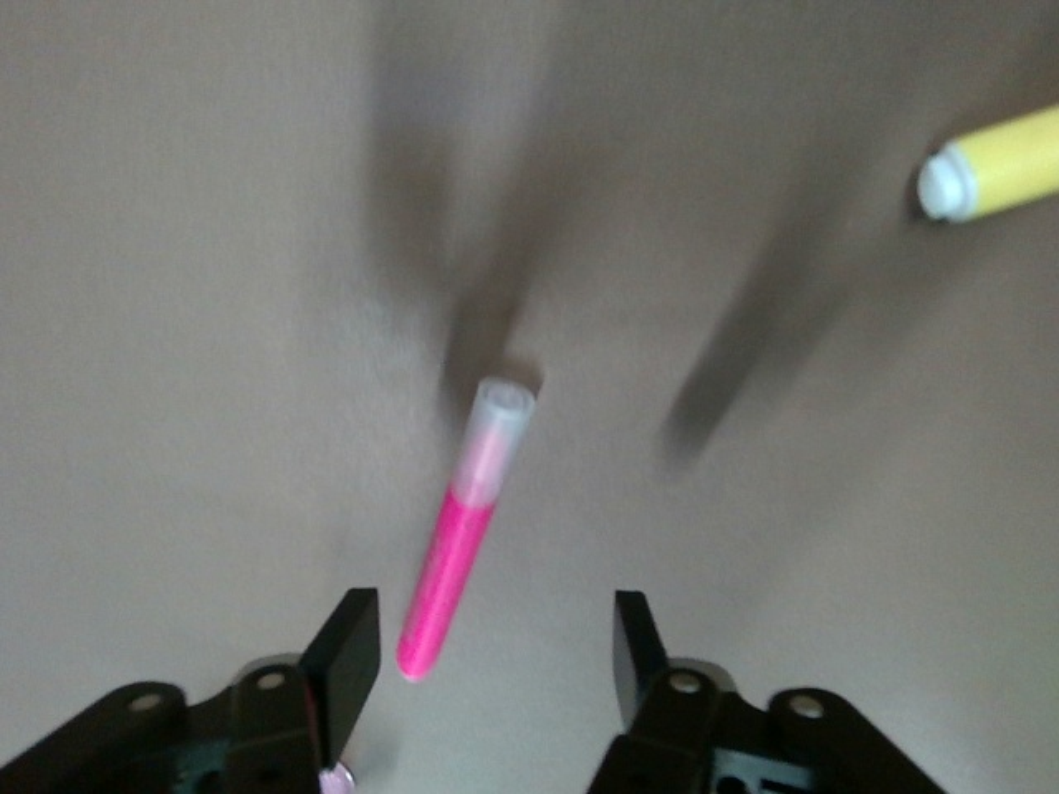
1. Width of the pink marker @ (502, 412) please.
14 mm
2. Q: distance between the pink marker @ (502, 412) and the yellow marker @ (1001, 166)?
117 mm
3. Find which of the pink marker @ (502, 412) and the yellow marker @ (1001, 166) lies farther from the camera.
the pink marker
